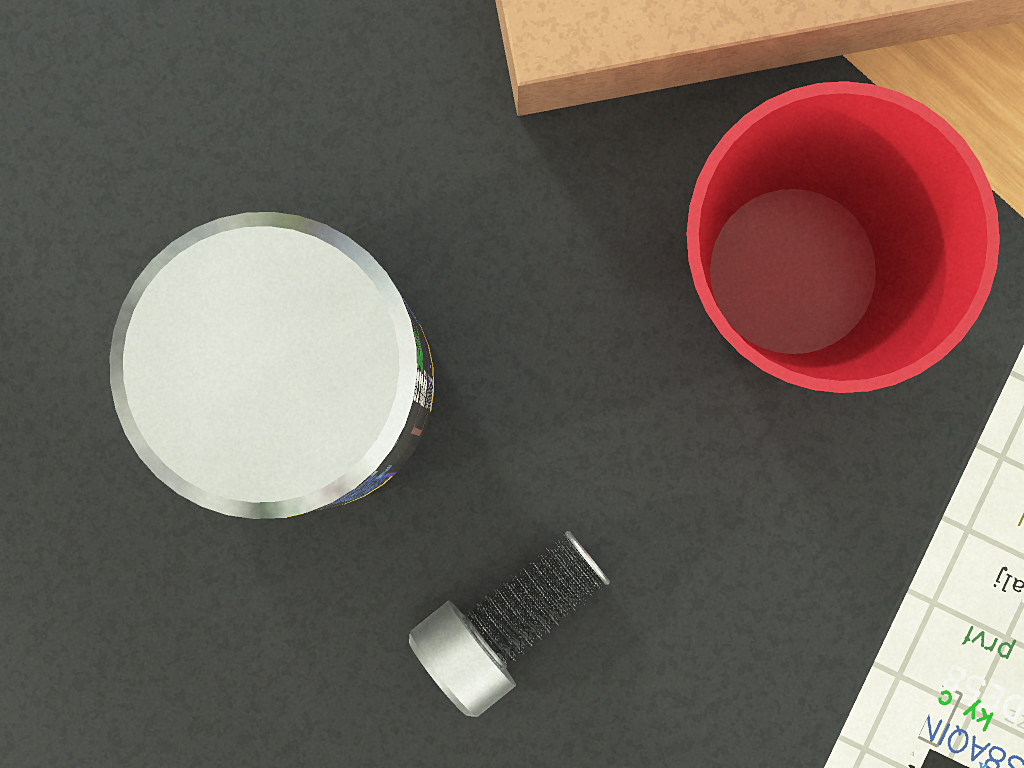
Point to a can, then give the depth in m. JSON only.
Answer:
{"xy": [269, 368], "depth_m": 0.460}

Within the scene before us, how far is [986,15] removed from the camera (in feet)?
1.81

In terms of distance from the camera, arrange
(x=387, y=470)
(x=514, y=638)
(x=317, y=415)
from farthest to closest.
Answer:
1. (x=514, y=638)
2. (x=387, y=470)
3. (x=317, y=415)

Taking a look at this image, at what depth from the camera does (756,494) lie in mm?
568

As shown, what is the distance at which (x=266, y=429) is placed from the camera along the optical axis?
1.506ft

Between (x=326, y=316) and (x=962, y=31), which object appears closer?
(x=326, y=316)

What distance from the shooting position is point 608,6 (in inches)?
20.73

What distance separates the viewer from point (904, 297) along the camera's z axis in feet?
1.76

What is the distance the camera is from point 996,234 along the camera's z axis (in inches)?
18.96

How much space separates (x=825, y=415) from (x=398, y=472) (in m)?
0.13

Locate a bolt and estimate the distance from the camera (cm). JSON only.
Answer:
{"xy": [494, 634], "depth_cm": 54.5}

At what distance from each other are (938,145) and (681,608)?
0.16 m

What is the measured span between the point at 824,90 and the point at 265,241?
14.4cm

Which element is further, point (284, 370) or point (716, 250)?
point (716, 250)

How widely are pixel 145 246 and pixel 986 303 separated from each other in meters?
0.25

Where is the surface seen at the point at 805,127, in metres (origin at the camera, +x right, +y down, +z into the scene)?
(0.077, -0.068, 0.509)

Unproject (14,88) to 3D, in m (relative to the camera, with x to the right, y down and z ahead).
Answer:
(-0.148, -0.088, 0.573)

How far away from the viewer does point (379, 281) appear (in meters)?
0.46

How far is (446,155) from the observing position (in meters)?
0.57
